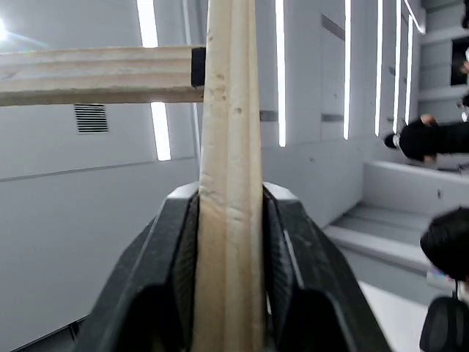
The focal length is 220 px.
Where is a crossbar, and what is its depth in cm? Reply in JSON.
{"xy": [96, 73], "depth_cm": 12.8}
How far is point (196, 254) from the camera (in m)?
0.070
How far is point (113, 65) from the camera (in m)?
0.128
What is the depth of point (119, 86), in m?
0.125
